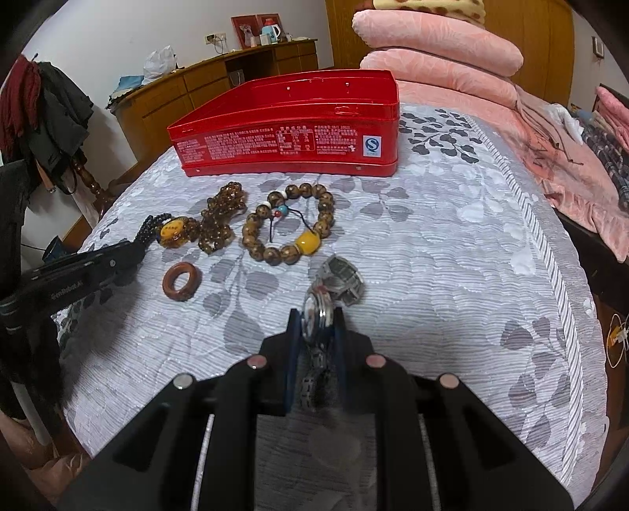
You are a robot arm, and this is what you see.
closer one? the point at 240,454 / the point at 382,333 point at 240,454
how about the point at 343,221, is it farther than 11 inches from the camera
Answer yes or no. No.
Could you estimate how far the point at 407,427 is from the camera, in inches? 1.8
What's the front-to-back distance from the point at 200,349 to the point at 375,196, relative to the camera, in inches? 2.5
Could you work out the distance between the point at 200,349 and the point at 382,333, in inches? 4.1
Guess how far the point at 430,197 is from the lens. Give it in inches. 7.1
